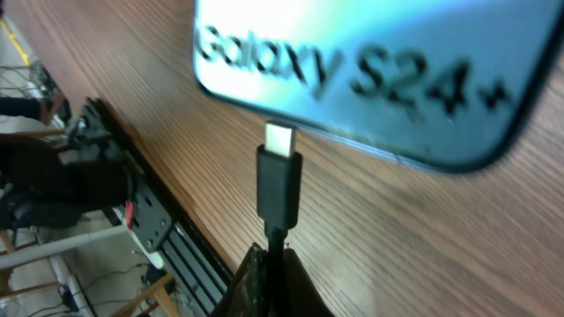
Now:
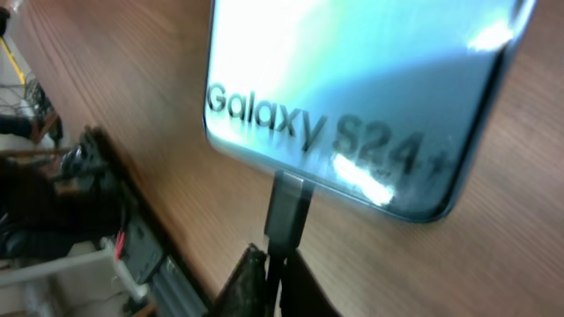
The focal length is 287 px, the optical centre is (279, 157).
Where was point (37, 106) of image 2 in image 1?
[43, 88]
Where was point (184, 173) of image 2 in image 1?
[188, 139]
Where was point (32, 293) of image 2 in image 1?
[56, 267]
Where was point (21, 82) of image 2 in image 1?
[25, 63]
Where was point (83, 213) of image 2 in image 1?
[88, 182]
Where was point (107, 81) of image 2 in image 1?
[104, 49]
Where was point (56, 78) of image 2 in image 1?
[54, 50]
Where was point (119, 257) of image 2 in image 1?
[129, 226]
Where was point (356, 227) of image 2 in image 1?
[366, 187]
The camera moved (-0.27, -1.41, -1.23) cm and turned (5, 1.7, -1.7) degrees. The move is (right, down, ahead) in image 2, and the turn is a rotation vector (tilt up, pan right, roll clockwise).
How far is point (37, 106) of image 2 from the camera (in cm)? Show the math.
Match in image 1: (43, 88)
Lens distortion: small
With the camera's turn undone = (43, 88) rotated by (-5, -1.7, 1.7) degrees = (35, 106)
Disparity in x = 35 − 37 = -2 px, too small to triangulate
Depth by eye ≈ 209.1 cm
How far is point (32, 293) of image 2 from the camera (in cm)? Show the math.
Match in image 1: (56, 267)
Lens distortion: small
With the camera's turn undone = (56, 267) rotated by (-5, -1.7, 1.7) degrees = (29, 293)
Disparity in x = 29 − 32 = -3 px, too small to triangulate
Depth by eye ≈ 206.7 cm
